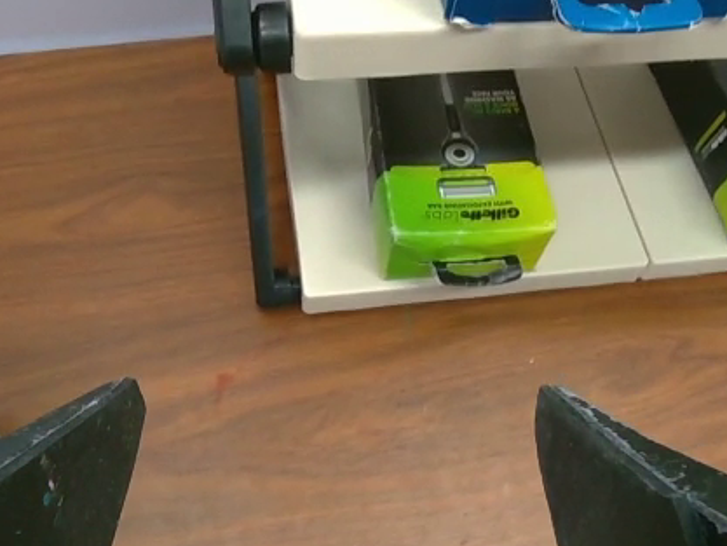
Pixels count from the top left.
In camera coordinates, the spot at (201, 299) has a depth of 17.3 in.
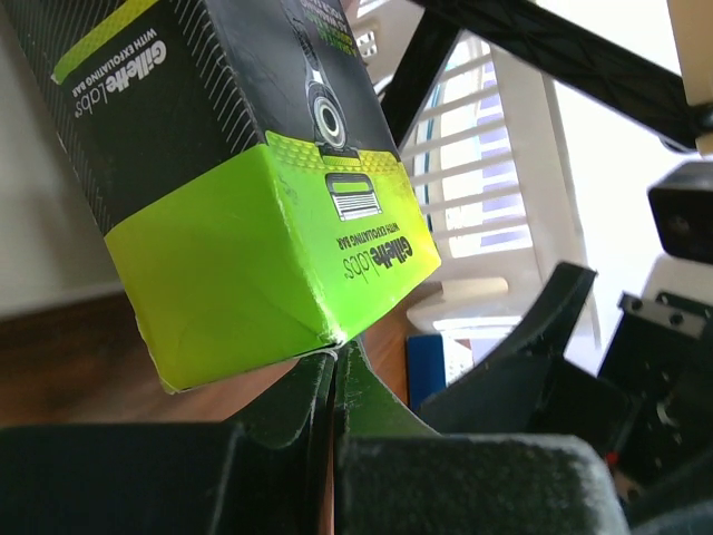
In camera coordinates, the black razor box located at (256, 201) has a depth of 3.6 in.
